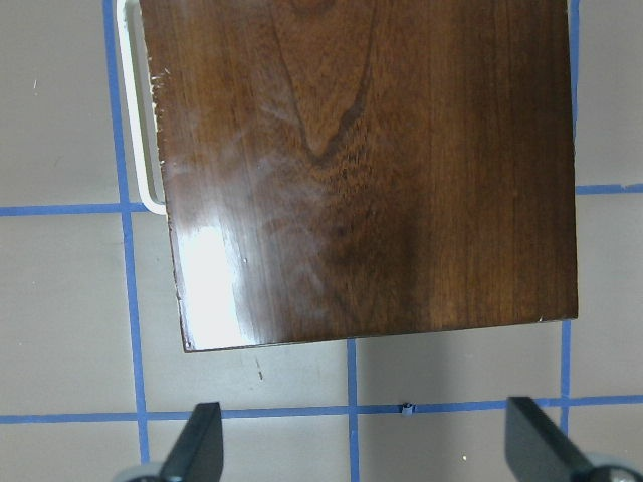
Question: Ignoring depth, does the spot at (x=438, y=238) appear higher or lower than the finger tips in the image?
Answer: higher

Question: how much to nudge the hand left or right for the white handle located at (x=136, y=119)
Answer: left 6.0 inches

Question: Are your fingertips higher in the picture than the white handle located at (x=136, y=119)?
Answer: no

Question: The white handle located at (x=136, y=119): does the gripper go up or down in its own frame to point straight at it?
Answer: up

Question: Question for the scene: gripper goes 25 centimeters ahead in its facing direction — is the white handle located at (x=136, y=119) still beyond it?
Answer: no

